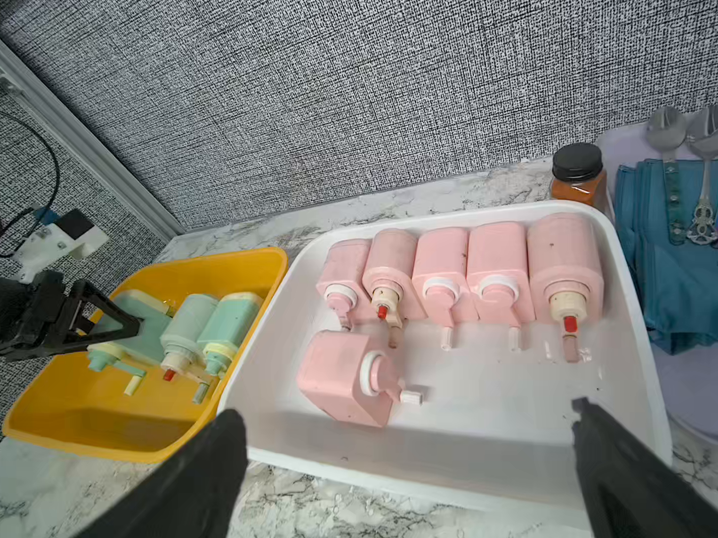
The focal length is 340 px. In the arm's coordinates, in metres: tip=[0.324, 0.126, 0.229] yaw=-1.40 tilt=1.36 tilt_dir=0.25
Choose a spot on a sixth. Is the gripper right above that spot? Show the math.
Sixth: pixel (345, 379)
Going straight down, the gripper lands: below the picture
Gap right in the picture: about -0.108 m
Gap up in the picture: about 0.106 m
Picture right, in the arm's axes = (cos(yaw), sin(yaw)) = (cos(-1.40), sin(-1.40)) = (0.170, -0.985)
Picture up, in the arm's axes = (-sin(yaw), cos(yaw)) = (0.985, 0.170)
Move = gap right * picture right + gap up * picture up = -0.108 * (0.170, -0.985) + 0.106 * (0.985, 0.170) = (0.086, 0.124) m
Goal = tip + move = (0.324, 0.126) + (0.086, 0.124) = (0.410, 0.250) m
Length of the move = sqrt(0.086^2 + 0.124^2) = 0.151 m
Lined up (within 0.02 m)? 0.151 >= 0.02, so no
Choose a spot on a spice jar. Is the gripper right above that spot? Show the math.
Spice jar: pixel (578, 175)
Going straight down, the gripper lands: below the picture
Gap right in the picture: about 0.127 m
Gap up in the picture: about 0.242 m
Picture right, in the arm's axes = (cos(yaw), sin(yaw)) = (cos(-1.40), sin(-1.40)) = (0.170, -0.985)
Picture up, in the arm's axes = (-sin(yaw), cos(yaw)) = (0.985, 0.170)
Move = gap right * picture right + gap up * picture up = 0.127 * (0.170, -0.985) + 0.242 * (0.985, 0.170) = (0.260, -0.084) m
Goal = tip + move = (0.324, 0.126) + (0.260, -0.084) = (0.584, 0.042) m
Length of the move = sqrt(0.260^2 + (-0.084)^2) = 0.273 m
Lined up (within 0.02 m)? 0.273 >= 0.02, so no
